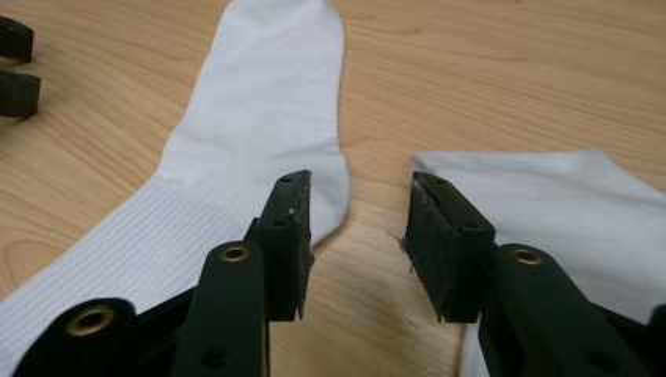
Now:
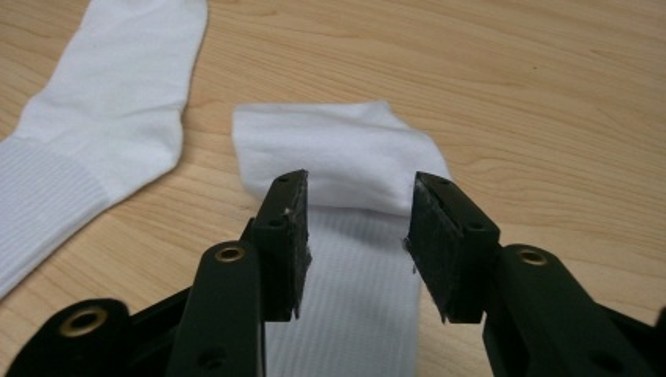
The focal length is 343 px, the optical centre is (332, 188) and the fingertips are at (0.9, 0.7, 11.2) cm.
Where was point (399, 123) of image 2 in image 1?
[646, 189]
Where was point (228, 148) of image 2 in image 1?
[395, 201]
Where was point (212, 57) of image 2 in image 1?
[357, 84]
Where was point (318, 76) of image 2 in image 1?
[488, 110]
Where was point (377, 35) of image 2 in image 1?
[551, 58]
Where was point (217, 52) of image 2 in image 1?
[362, 78]
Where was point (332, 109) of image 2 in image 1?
[535, 161]
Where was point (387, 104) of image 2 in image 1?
[605, 156]
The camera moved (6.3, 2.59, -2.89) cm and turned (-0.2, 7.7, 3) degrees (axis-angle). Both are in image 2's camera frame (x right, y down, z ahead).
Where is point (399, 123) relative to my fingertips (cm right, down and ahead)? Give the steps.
Match in image 1: (646, 189)
Lens distortion: small
Without the rotation = (646, 189) rotated by (0.2, -7.7, -3) degrees = (570, 174)
Disparity in x = 570 - 399 = 171 px
Pixels from centre = 570 - 332 = 238 px
Depth = (focal length * move right - pixels from centre * move ahead) / disparity = (343 * 6.3 - 238 * (-2.89)) / 171 = (2160.9 - (-687.82)) / 171 = 2848.72 / 171 = 16.7 cm
Right of the camera = (x - centre x) * depth / focal length = (399 - 332) * 16.7 / 343 = 3.3 cm
Down from the camera = (y - centre y) * depth / focal length = (123 - 188) * 16.7 / 343 = -3.2 cm
From the fingertips = (right, down, depth) - fingertips = (3.3, -3.2, 16.7) - (0.9, 0.7, 11.2) = (2.4, -3.9, 5.5) cm
Between the fingers? no
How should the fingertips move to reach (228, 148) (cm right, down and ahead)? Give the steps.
Match in image 1: (395, 201)
Lens distortion: small
Without the rotation = (395, 201) rotated by (0.2, -7.7, -3) degrees = (349, 198)
Disparity in x = 349 - 228 = 121 px
Pixels from centre = 349 - 332 = 17 px
Depth = (focal length * move right - pixels from centre * move ahead) / disparity = (343 * 6.3 - 17 * (-2.89)) / 121 = (2160.9 - (-49.13)) / 121 = 2210.03 / 121 = 18.3 cm
Right of the camera = (x - centre x) * depth / focal length = (228 - 332) * 18.3 / 343 = -5.5 cm
Down from the camera = (y - centre y) * depth / focal length = (148 - 188) * 18.3 / 343 = -2.1 cm
From the fingertips = (right, down, depth) - fingertips = (-5.5, -2.1, 18.3) - (0.9, 0.7, 11.2) = (-6.4, -2.8, 7.1) cm
Between the fingers? no
